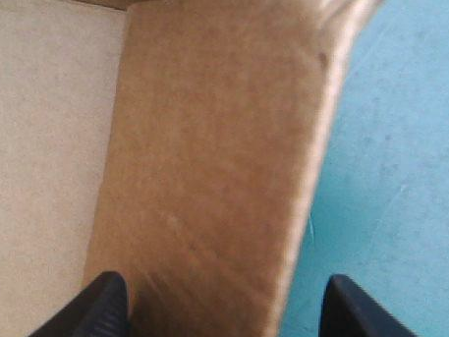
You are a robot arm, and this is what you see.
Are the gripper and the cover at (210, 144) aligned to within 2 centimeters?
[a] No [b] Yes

[a] No

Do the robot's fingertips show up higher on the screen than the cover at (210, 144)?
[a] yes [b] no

[b] no

